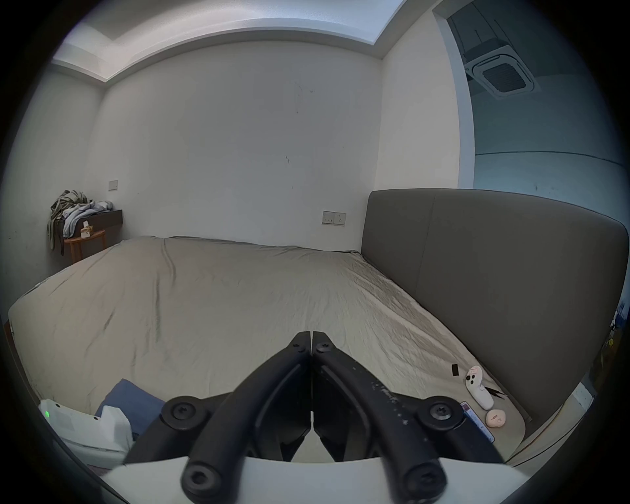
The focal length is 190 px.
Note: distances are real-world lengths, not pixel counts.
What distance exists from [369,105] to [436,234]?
1237 millimetres

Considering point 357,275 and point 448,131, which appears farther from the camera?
point 357,275

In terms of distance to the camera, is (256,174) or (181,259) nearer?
(181,259)

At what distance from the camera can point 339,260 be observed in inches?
48.13

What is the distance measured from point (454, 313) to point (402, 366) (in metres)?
0.284

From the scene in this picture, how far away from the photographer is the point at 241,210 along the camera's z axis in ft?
4.245

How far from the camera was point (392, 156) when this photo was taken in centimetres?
107.9

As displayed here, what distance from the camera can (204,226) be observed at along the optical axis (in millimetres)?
1287

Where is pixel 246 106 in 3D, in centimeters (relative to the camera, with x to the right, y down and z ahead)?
(-52.6, -111.5, 106.7)

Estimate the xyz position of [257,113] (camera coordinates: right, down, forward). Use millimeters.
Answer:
(-436, -1043, 1098)

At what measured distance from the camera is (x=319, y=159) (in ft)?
4.125

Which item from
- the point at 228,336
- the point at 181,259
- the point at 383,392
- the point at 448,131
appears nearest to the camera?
the point at 383,392

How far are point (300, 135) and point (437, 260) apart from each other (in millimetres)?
1203

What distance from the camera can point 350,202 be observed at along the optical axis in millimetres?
1370

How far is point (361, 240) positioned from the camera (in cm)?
145.0

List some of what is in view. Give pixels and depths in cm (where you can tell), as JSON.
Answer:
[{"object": "grey headboard", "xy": [477, 272], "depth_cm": 42.6}, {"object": "shirt", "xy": [129, 399]}]

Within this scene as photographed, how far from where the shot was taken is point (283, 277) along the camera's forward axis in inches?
34.02

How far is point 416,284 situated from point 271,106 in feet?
4.931
